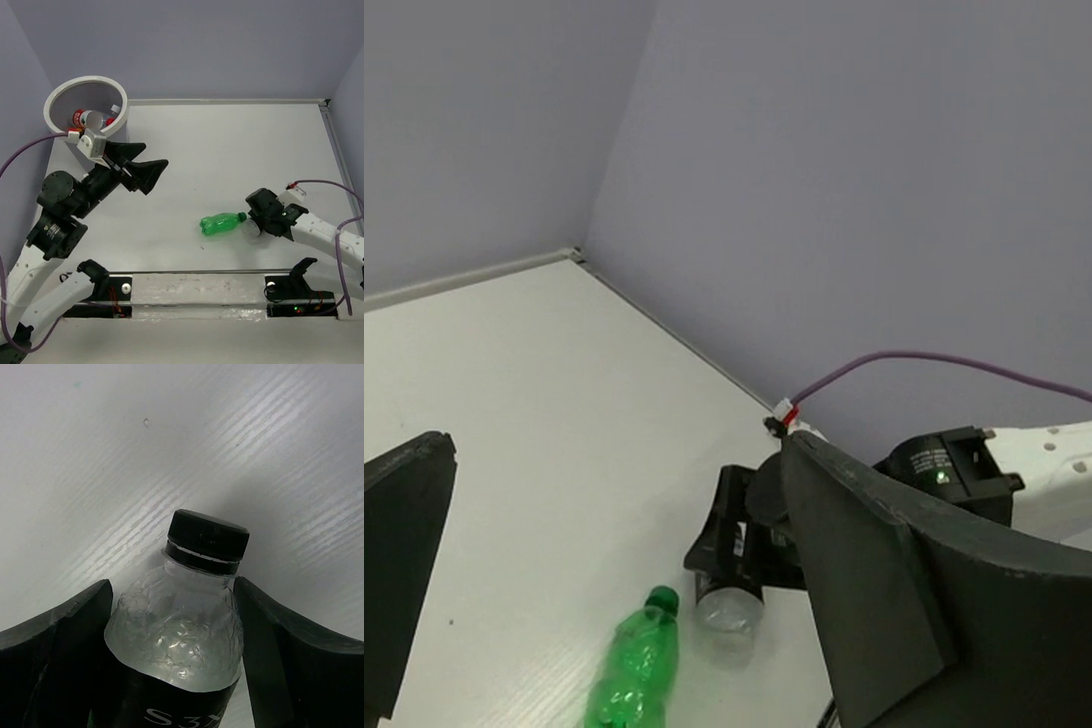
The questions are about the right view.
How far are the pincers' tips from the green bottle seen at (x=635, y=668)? That's about 38.6 centimetres.
